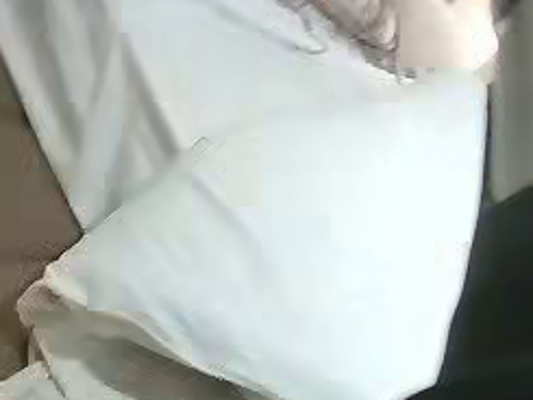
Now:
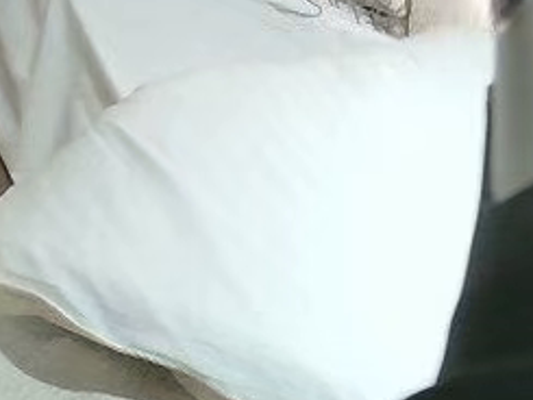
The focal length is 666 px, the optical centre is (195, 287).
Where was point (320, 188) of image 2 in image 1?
[358, 235]
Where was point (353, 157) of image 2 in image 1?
[381, 207]
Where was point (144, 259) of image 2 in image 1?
[223, 295]
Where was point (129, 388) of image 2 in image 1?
out of view
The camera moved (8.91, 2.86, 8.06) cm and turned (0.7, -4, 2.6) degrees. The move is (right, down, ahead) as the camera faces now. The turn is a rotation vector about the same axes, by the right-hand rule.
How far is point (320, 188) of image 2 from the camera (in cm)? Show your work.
Match in image 1: (358, 235)
Lens distortion: small
Corrected for the turn = (358, 235) rotated by (-0.7, 4, -2.6) degrees = (406, 234)
Disparity in x = 406 - 320 = 86 px
Pixels from centre = 406 - 195 = 211 px
Depth = (focal length · move right - pixels from centre · move ahead) / disparity = (666 · 8.91 - 211 · 8.06) / 86 = (5934.06 - 1700.66) / 86 = 4233.4 / 86 = 49.2 cm
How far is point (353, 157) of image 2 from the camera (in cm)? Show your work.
Match in image 1: (381, 207)
Lens distortion: small
Corrected for the turn = (381, 207) rotated by (-0.7, 4, -2.6) degrees = (428, 204)
Disparity in x = 428 - 353 = 75 px
Pixels from centre = 428 - 195 = 233 px
Depth = (focal length · move right - pixels from centre · move ahead) / disparity = (666 · 8.91 - 233 · 8.06) / 75 = (5934.06 - 1877.98) / 75 = 4056.08 / 75 = 54.1 cm
